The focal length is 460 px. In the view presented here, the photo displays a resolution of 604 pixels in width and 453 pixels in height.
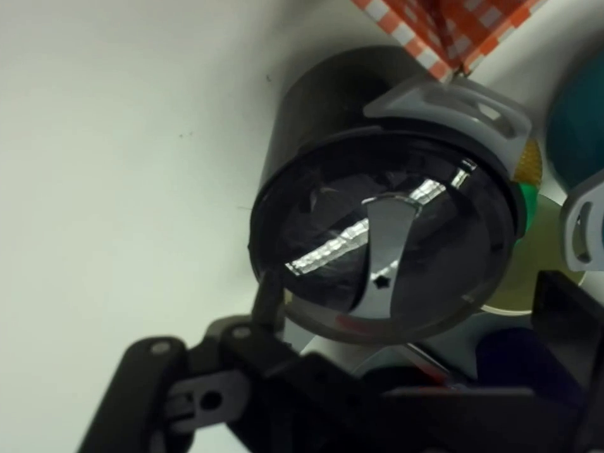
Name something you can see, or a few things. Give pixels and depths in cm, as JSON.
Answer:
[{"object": "grey strap handle", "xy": [389, 251], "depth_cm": 17.9}]

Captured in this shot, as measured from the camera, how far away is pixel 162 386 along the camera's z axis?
0.097 metres

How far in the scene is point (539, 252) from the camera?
0.252m

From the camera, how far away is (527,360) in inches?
12.45

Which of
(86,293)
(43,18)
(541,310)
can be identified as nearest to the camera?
(541,310)

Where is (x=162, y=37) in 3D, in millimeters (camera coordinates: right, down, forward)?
(-69, -94, 233)

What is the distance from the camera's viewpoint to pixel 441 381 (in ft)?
1.138

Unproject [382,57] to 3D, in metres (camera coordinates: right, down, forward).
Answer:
(0.037, -0.077, 0.211)

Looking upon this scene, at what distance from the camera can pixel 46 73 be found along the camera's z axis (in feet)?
0.806

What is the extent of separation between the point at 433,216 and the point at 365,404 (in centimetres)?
10.6

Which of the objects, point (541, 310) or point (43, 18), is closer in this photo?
point (541, 310)

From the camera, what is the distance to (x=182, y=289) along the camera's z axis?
34.9cm

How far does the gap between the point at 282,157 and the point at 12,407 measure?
0.428 m

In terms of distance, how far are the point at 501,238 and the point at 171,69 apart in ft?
0.593

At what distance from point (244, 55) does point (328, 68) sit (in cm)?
5.1

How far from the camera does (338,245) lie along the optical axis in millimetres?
186

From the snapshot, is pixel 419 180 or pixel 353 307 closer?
pixel 419 180

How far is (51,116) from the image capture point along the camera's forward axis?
261 mm
